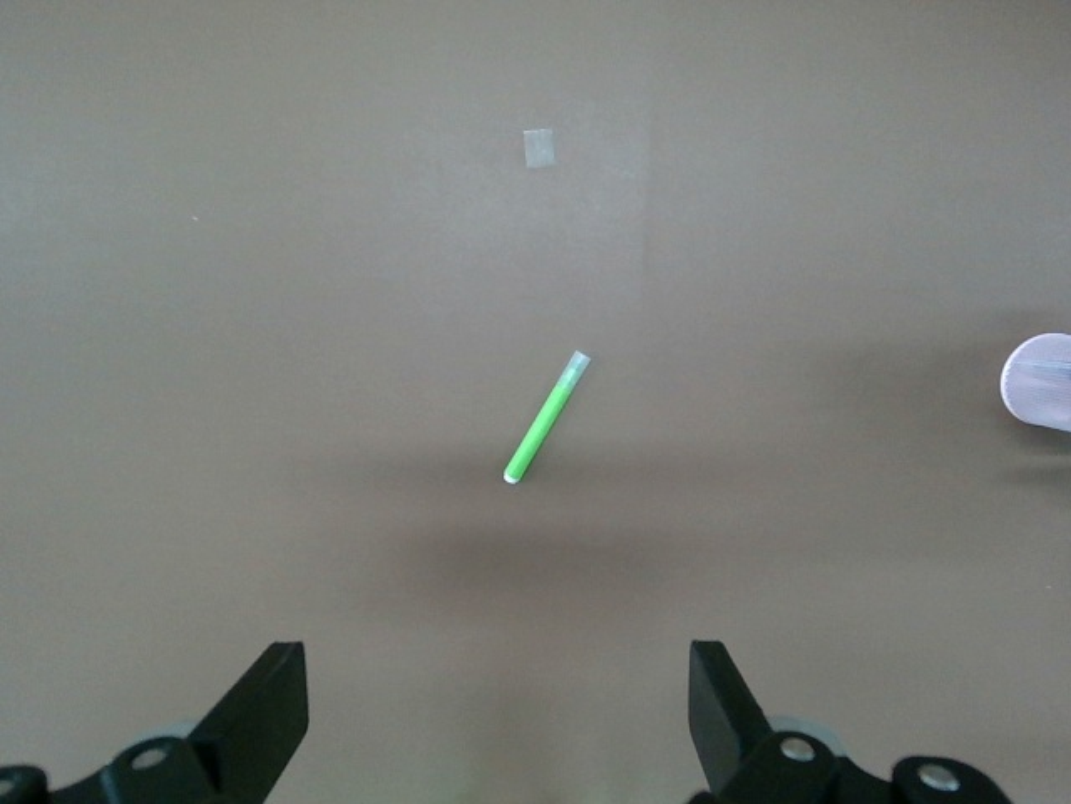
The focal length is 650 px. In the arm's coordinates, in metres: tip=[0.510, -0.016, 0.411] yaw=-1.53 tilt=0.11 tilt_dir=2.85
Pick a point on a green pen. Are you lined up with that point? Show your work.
Green pen: pixel (563, 389)
Spot straight below the gripper: (545, 389)
Error right in the picture: about 0.015 m
Error up in the picture: about 0.001 m
Picture right, in the arm's axes = (cos(yaw), sin(yaw)) = (cos(-1.53), sin(-1.53)) = (0.041, -0.999)
Picture up, in the arm's axes = (-sin(yaw), cos(yaw)) = (0.999, 0.041)
Move = error right * picture right + error up * picture up = 0.015 * (0.041, -0.999) + 0.001 * (0.999, 0.041) = (0.002, -0.015) m
Goal = tip + move = (0.510, -0.016) + (0.002, -0.015) = (0.512, -0.031) m
Length of the move = sqrt(0.002^2 + (-0.015)^2) = 0.015 m
Lined up (within 0.02 m)? 0.015 < 0.02, so yes
